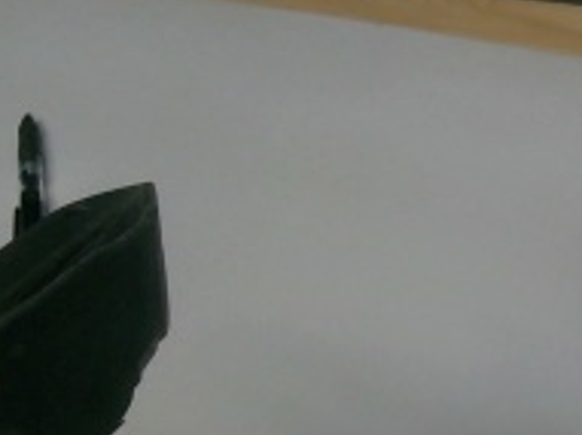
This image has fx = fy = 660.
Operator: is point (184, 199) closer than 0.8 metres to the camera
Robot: Yes
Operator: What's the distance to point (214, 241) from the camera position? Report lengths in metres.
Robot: From where the picture was taken, point (214, 241) is about 0.324 metres away.
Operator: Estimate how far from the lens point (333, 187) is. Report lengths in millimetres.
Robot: The z-distance from the camera to point (333, 187) is 331 millimetres.
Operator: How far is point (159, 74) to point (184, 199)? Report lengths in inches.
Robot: The 3D distance between point (159, 74) and point (184, 199) comes to 5.3 inches.
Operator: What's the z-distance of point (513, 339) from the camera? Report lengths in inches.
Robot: Along the camera's viewing axis, point (513, 339) is 9.6 inches out.
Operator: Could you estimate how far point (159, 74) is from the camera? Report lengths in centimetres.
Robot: The camera is separated from point (159, 74) by 45.2 centimetres.
